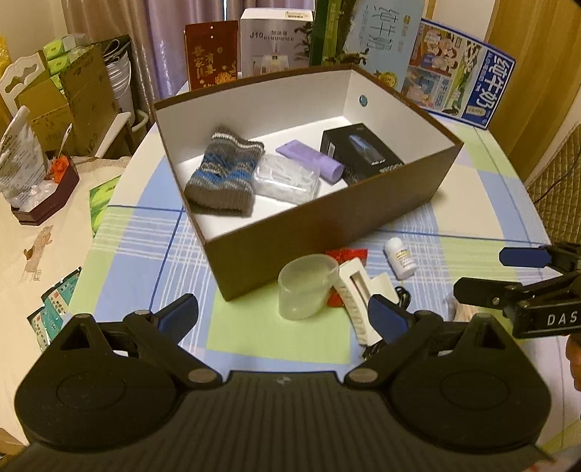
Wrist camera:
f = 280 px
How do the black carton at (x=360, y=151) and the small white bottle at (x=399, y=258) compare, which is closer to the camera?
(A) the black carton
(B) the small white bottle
(B) the small white bottle
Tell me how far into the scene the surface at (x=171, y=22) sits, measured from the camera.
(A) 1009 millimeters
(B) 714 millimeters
(A) 1009 millimeters
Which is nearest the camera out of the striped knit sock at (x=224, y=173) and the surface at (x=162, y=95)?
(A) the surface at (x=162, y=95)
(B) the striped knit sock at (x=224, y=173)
(B) the striped knit sock at (x=224, y=173)
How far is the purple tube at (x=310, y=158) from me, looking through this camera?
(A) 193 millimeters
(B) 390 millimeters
(B) 390 millimeters
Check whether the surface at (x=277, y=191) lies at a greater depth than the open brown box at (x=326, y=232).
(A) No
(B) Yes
(B) Yes
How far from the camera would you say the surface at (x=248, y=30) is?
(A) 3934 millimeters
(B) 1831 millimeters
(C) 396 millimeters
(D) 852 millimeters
(C) 396 millimeters
